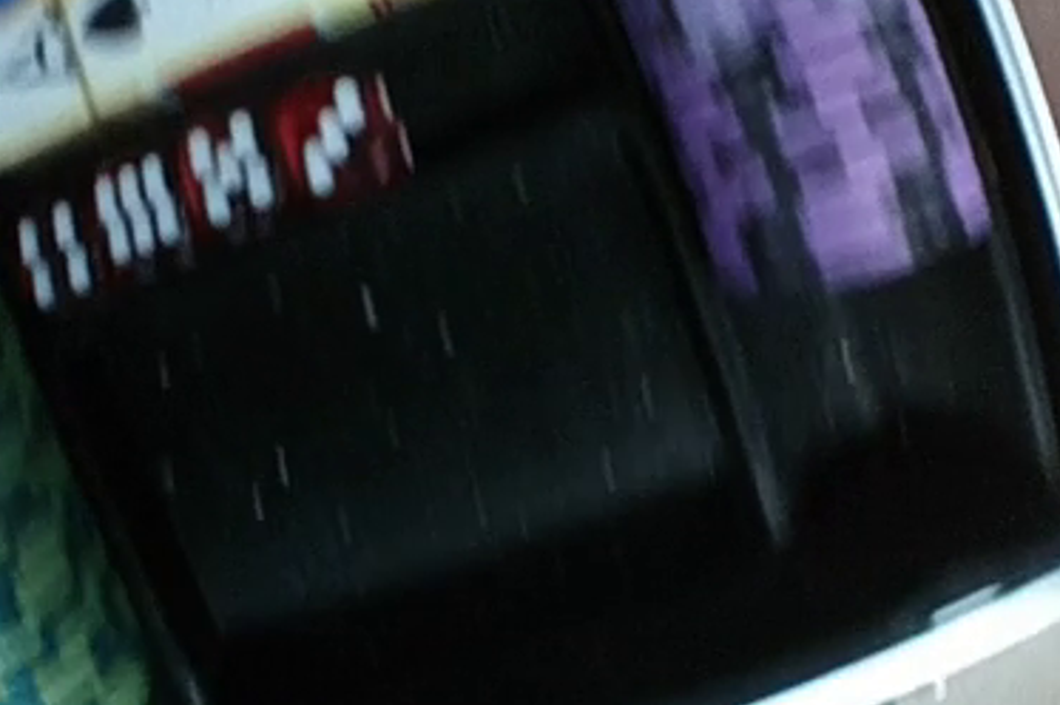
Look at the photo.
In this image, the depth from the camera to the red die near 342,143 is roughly 13.2 centimeters.
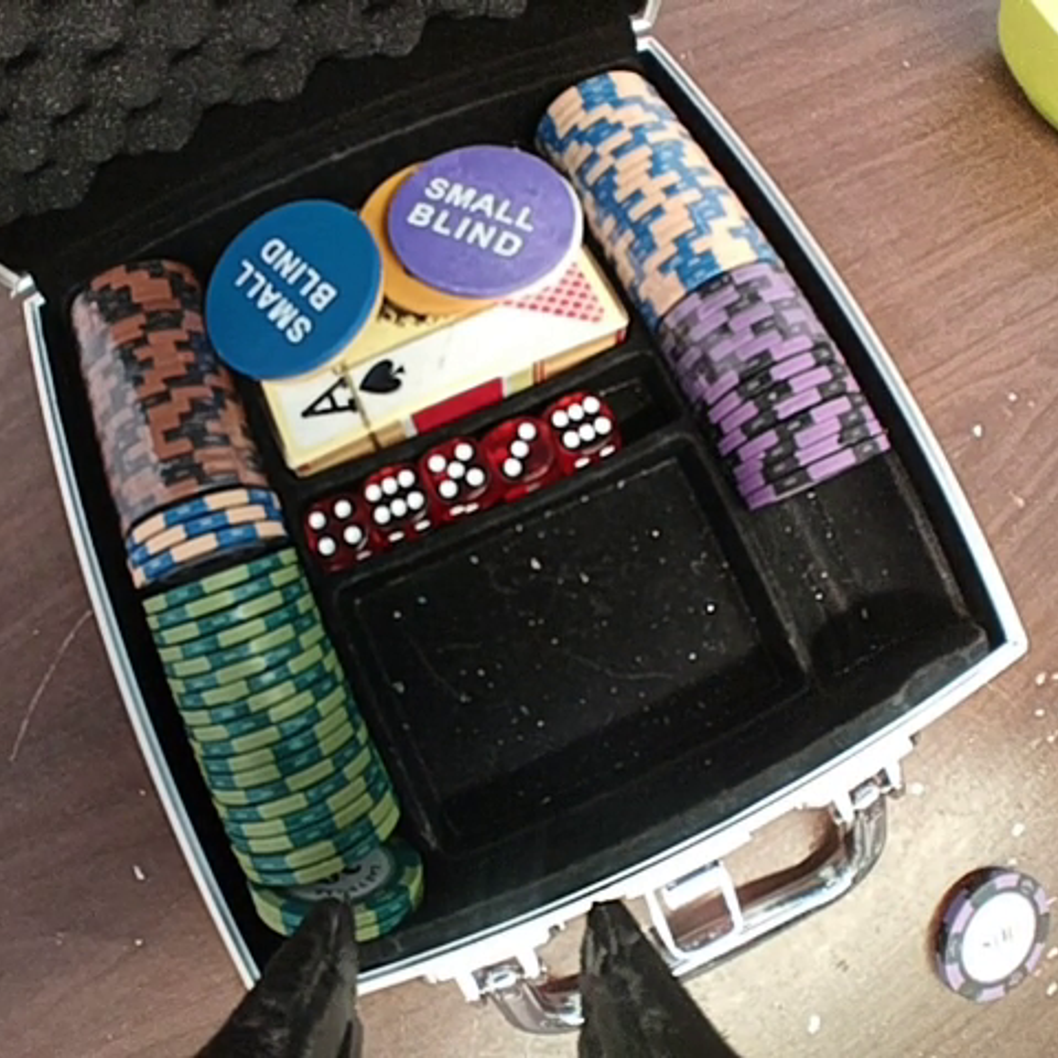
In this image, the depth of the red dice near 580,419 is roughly 17.7 centimeters.
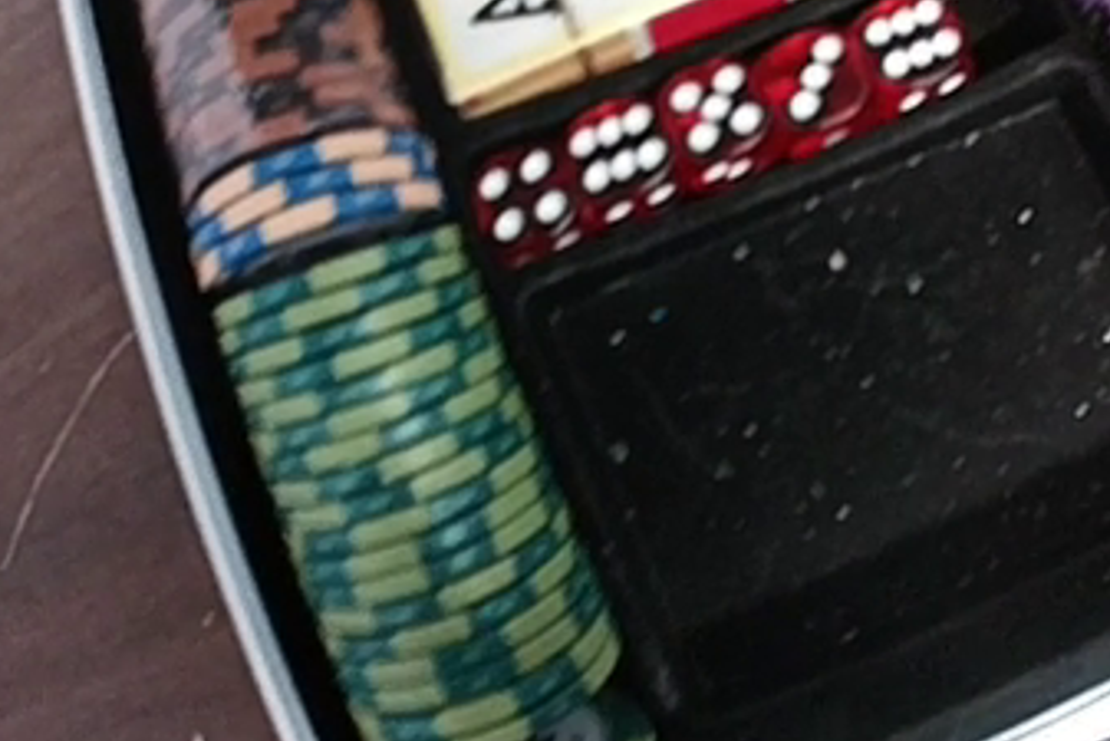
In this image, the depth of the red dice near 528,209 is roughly 16.7 centimeters.
